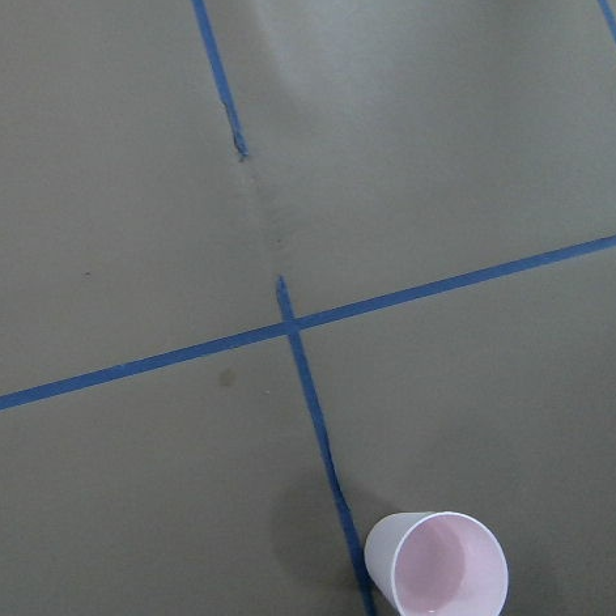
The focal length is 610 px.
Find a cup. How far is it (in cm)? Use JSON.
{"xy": [438, 564], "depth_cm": 45.6}
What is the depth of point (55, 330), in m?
0.456
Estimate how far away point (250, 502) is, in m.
0.449
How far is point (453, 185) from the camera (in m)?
0.529
